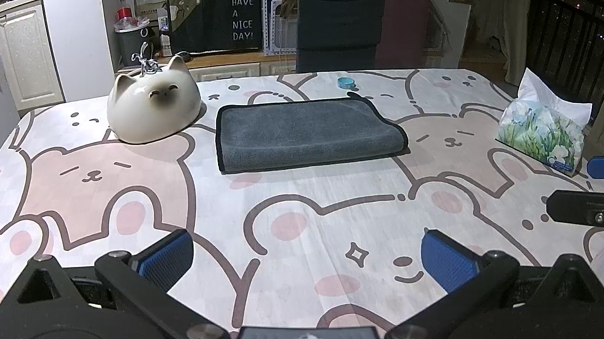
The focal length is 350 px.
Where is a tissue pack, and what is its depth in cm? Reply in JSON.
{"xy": [542, 134], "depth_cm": 52.8}
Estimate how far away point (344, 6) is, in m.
1.31
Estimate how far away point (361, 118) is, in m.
0.62
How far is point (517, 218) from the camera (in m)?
0.44
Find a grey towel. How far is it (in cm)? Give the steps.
Position in the image: (308, 135)
Endpoints: (215, 141), (393, 123)
Apparent span = √((393 - 215)² + (141 - 123)²) = 179 px
Physical span ≈ 30.5 cm
Depth = focal length × physical span / apparent span = 350 × 30.5 / 179 = 59.6 cm
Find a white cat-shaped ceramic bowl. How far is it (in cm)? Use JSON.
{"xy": [154, 106], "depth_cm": 53.1}
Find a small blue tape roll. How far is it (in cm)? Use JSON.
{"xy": [346, 82], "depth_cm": 75.5}
